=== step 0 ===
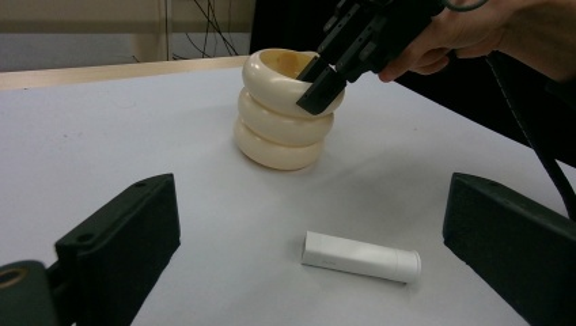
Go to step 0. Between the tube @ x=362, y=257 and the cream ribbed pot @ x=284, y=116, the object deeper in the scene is the cream ribbed pot.
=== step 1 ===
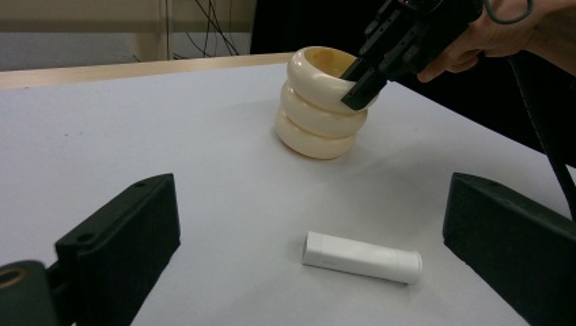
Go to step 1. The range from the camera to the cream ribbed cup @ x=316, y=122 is 31.1 cm.
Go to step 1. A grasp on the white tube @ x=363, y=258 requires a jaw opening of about 2.5 cm.
